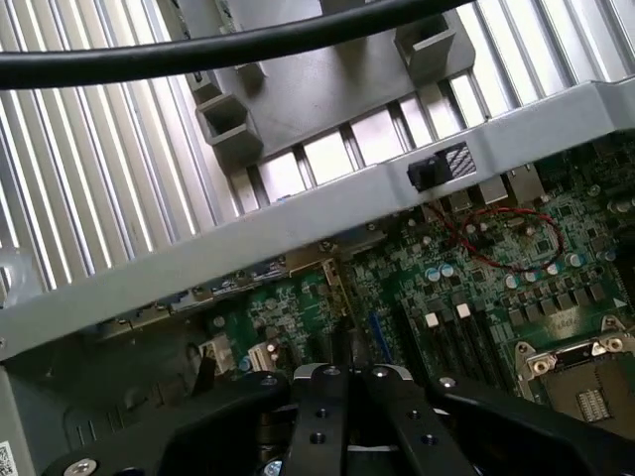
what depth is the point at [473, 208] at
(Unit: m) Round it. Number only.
0.25
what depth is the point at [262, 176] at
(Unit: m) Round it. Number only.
0.31
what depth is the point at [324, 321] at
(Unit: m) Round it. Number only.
0.28
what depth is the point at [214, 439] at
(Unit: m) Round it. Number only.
0.09
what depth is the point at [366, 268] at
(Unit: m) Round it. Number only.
0.27
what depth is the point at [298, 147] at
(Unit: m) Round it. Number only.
0.30
